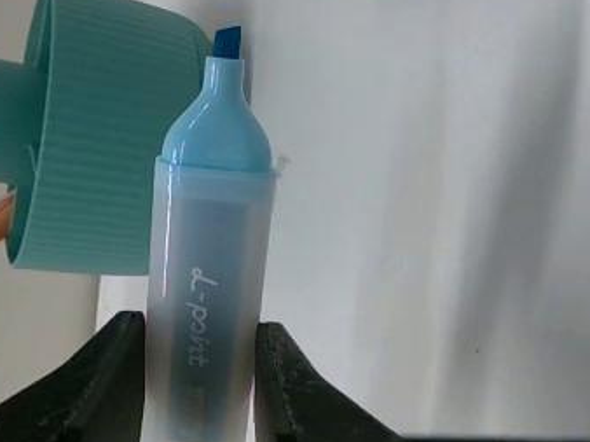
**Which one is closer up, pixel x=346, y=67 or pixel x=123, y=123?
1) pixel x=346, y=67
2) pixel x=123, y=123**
1

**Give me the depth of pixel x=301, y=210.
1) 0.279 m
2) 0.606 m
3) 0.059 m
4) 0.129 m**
1

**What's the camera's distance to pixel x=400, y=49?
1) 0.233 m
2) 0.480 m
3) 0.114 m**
1

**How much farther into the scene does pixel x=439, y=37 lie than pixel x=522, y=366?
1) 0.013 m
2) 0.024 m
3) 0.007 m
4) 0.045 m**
4

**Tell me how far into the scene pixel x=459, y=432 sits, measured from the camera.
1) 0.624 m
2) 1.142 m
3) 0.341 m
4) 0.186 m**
4

